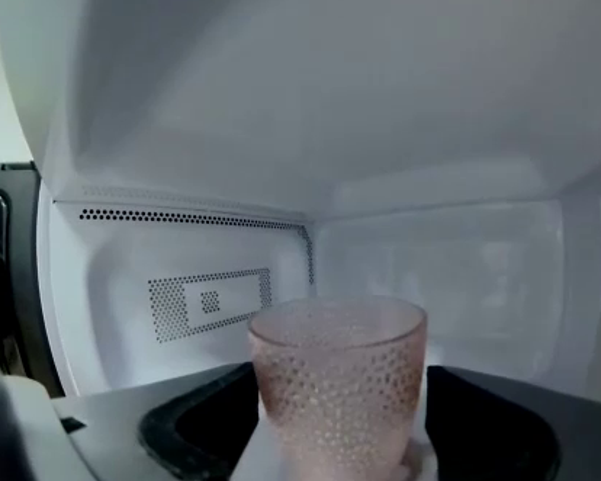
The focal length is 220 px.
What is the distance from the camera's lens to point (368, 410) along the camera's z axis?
0.180 feet

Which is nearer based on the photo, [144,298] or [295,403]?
[295,403]

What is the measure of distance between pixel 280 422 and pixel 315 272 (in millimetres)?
233

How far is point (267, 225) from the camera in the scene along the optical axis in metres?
0.263

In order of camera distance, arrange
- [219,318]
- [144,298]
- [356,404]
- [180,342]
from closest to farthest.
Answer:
[356,404] → [144,298] → [180,342] → [219,318]

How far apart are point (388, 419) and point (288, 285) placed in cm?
22.6

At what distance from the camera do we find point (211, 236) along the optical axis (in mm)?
213

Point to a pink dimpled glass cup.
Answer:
[340, 393]

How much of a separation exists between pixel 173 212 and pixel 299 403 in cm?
17.8

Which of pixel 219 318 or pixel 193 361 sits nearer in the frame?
pixel 193 361

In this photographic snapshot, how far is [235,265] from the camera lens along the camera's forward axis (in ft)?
0.776

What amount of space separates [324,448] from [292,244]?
239 millimetres

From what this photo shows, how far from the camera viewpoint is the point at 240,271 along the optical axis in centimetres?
24.0

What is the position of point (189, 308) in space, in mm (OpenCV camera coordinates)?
(-105, 62, 195)

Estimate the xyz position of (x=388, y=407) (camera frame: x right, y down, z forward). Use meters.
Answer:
(0.027, 0.055, 0.056)

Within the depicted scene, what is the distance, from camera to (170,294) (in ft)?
0.597

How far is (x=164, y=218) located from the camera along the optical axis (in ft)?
0.572

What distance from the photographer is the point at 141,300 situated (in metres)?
0.160
